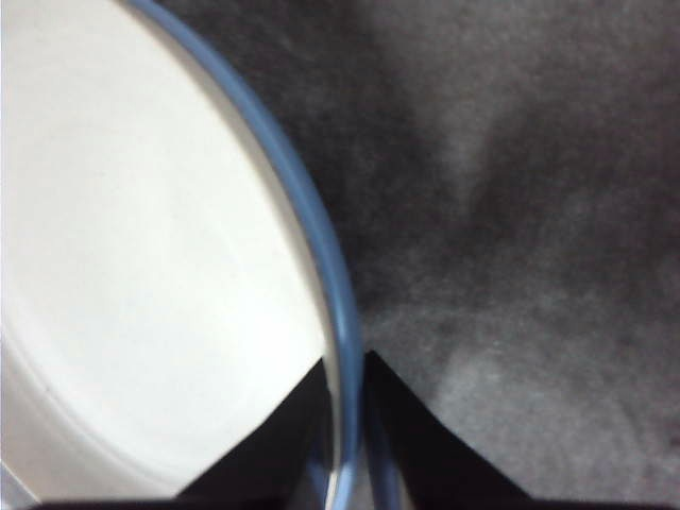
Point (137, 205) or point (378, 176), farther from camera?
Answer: Point (137, 205).
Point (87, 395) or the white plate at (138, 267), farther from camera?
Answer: Point (87, 395).
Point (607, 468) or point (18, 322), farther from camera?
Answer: Point (18, 322).
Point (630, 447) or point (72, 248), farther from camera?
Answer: Point (72, 248).
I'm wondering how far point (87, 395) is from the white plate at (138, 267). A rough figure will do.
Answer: Roughly 3 in.
